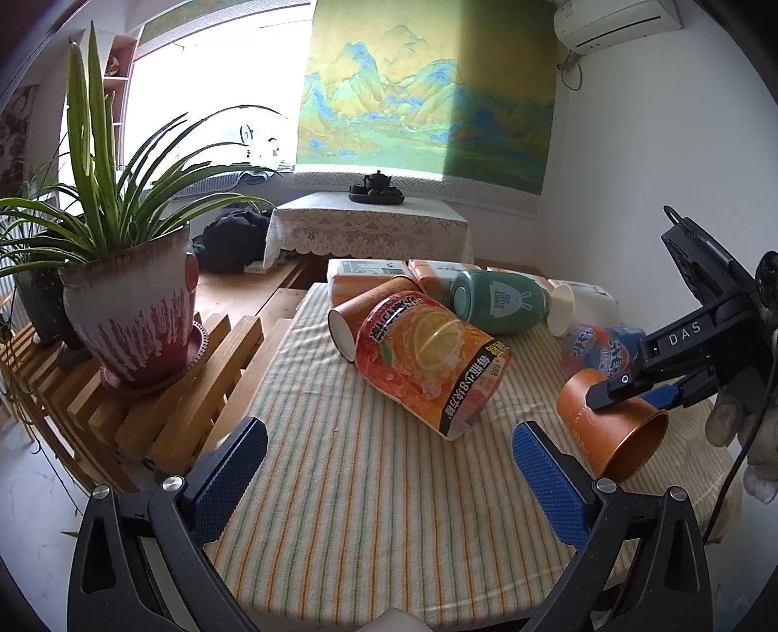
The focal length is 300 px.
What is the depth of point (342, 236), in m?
1.021
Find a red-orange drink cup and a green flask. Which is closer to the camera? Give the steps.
Red-orange drink cup: at (428, 360), depth ≈ 19.0 cm
Green flask: at (500, 301), depth ≈ 31.2 cm
Depths: 19.0 < 31.2
Answer: red-orange drink cup
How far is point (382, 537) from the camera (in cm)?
14.5
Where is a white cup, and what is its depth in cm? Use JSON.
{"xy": [578, 306], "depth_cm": 33.0}
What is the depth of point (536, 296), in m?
0.328
